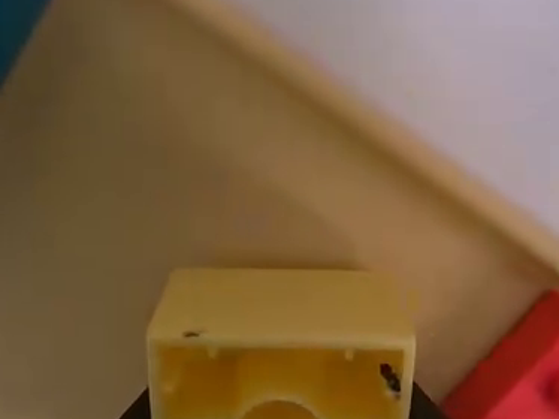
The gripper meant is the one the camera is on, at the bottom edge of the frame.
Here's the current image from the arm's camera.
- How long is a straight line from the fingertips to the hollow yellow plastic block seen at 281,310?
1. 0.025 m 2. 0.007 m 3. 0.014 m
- 1. 0.025 m
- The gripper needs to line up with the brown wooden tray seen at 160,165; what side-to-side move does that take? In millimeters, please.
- left by 18 mm
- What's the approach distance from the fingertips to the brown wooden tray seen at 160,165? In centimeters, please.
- 1.2 cm
